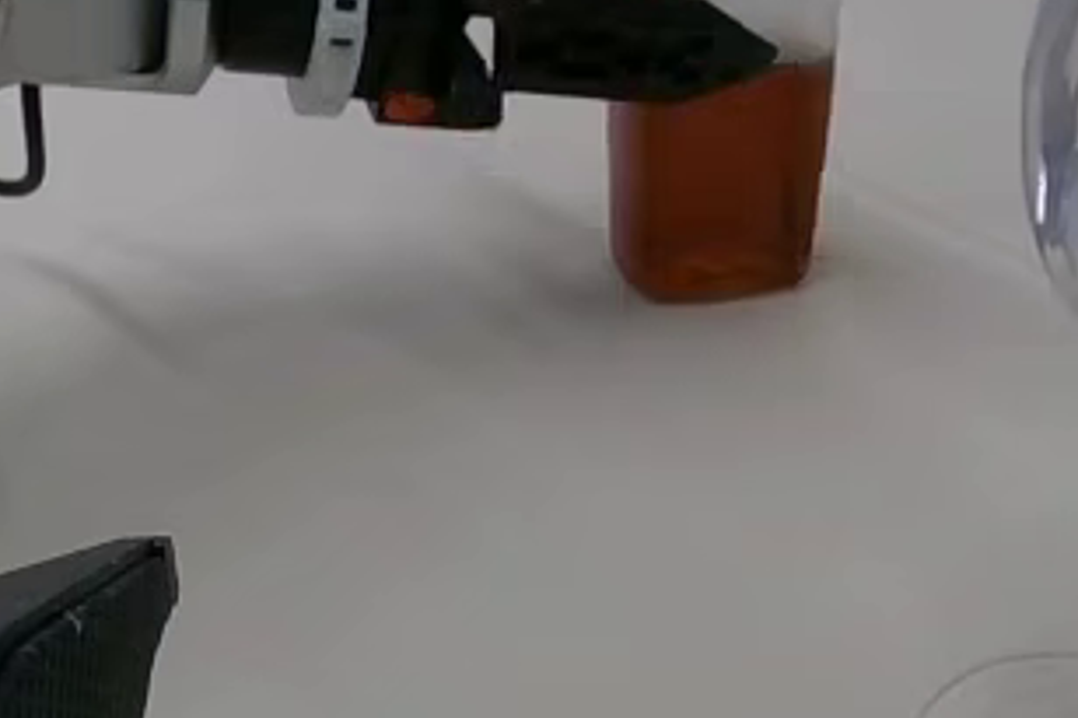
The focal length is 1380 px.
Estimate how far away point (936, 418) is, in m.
0.329
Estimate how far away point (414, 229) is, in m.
0.429
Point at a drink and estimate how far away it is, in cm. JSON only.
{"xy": [722, 180], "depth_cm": 36.9}
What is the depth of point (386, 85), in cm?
33.6
